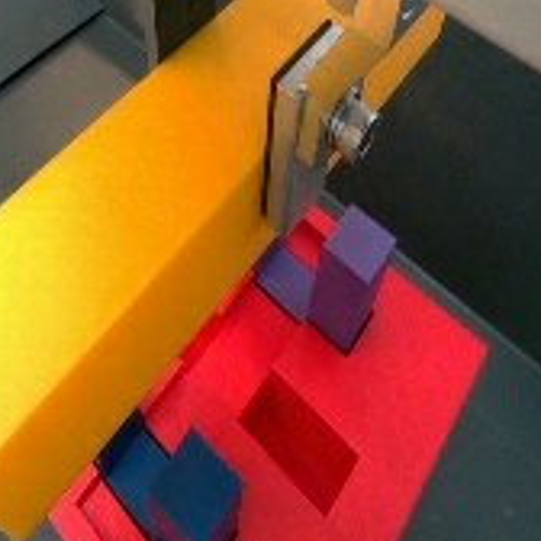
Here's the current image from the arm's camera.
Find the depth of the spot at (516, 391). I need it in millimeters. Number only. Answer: 383
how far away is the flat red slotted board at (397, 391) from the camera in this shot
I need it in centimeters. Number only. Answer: 30.9
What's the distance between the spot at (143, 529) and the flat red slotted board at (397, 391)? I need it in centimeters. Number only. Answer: 15.8
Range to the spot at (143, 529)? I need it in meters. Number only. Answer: 0.271
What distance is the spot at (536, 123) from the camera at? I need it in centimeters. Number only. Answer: 31.6
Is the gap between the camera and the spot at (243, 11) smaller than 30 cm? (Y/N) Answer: Y
